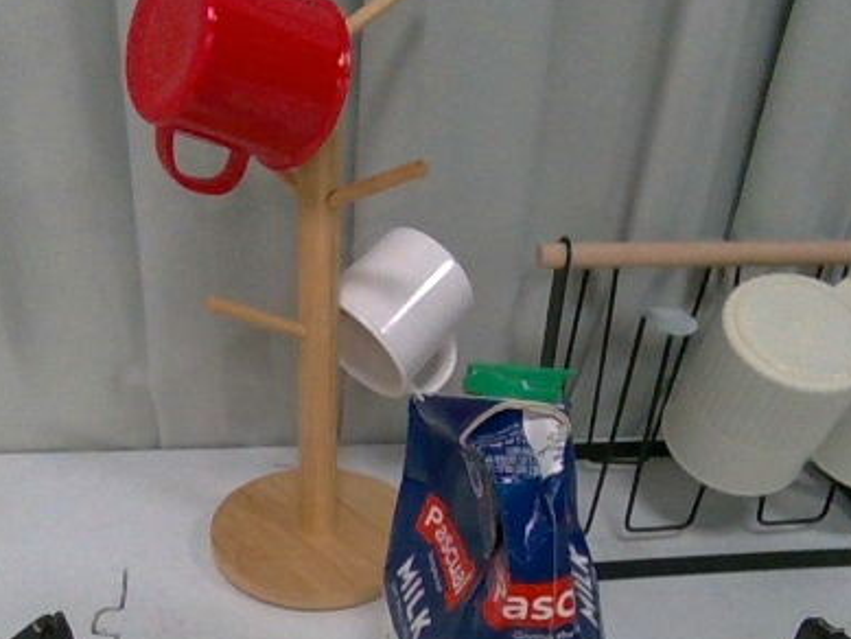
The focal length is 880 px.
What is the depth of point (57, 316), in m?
0.527
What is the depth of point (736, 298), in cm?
43.2
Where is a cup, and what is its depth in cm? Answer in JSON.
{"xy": [237, 60], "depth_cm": 33.2}
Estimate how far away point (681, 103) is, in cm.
48.5
